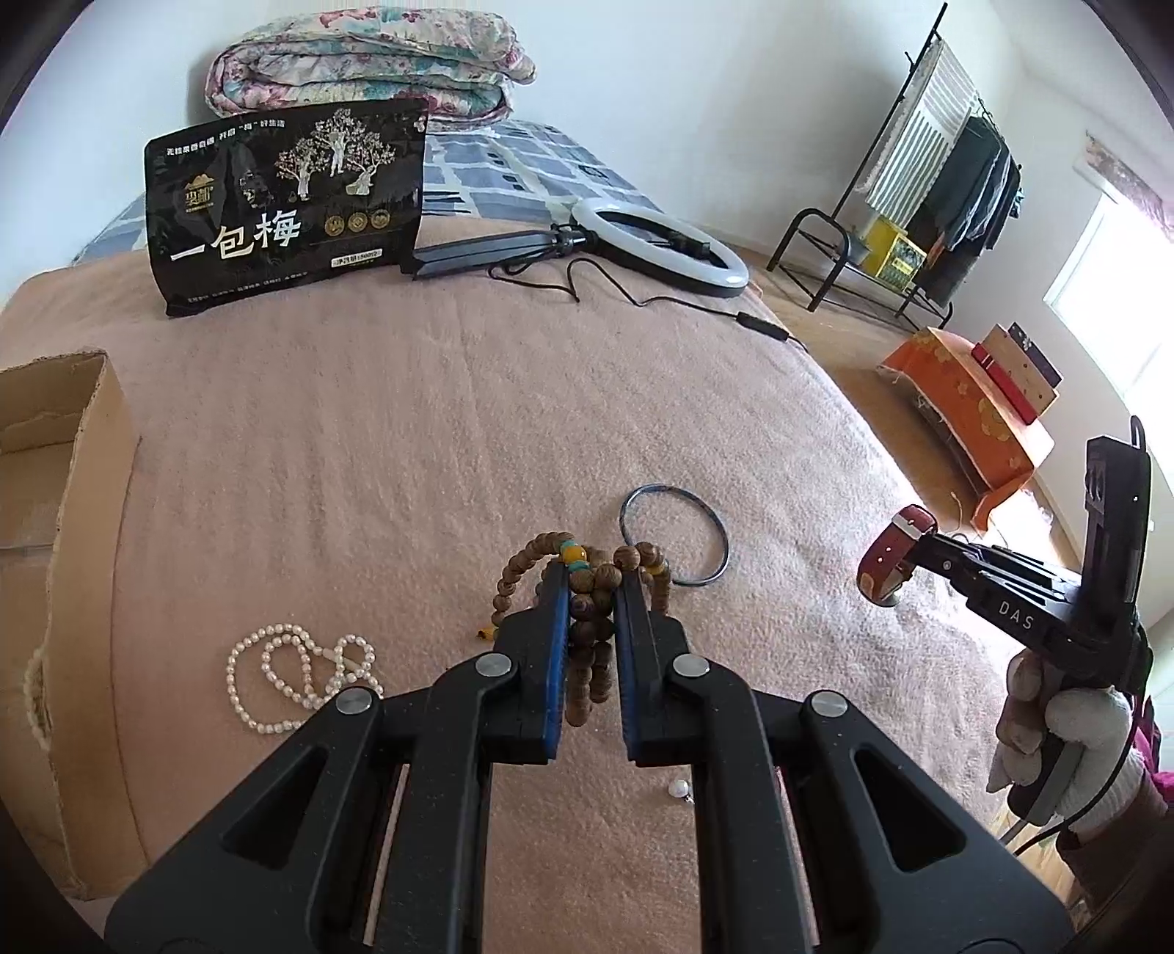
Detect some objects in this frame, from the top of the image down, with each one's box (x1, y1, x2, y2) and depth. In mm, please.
white ring light: [571, 198, 749, 295], 507 mm
yellow box: [861, 216, 926, 292], 1641 mm

